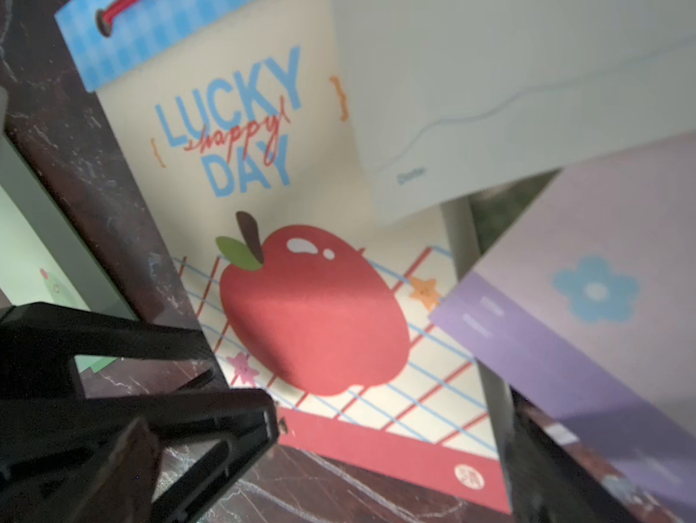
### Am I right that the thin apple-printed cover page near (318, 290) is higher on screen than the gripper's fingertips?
yes

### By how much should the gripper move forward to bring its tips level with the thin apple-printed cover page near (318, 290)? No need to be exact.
around 2 centimetres

